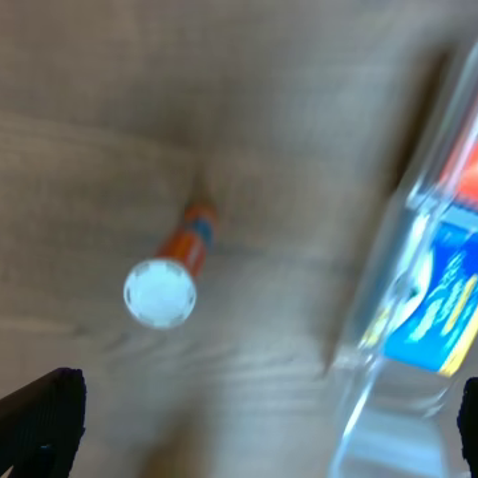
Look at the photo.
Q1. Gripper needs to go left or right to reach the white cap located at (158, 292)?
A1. Pretty sure it's left.

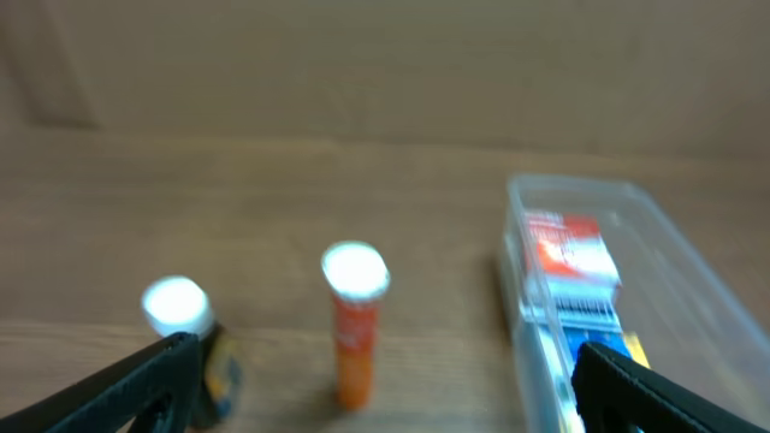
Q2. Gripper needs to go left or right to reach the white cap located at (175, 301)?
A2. Pretty sure it's left.

